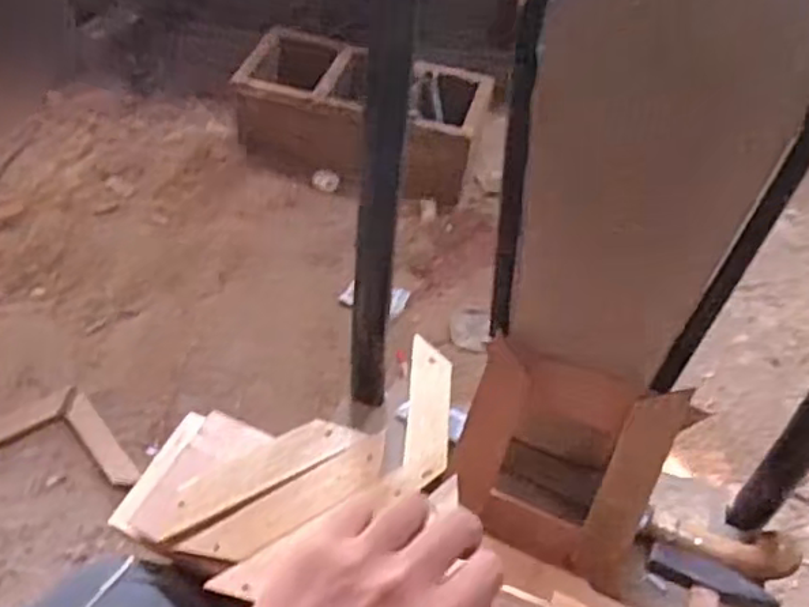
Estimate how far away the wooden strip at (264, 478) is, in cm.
61.1
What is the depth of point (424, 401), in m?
0.710
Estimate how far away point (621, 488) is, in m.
0.596
